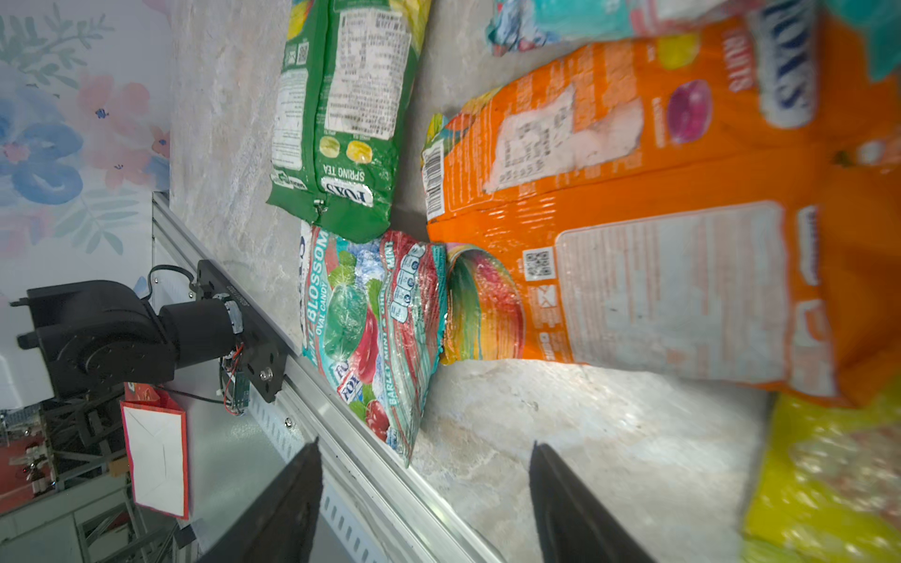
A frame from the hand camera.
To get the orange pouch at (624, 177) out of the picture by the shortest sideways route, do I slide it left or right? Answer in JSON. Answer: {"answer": "right"}
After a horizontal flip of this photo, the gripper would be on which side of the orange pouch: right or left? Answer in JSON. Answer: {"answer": "right"}
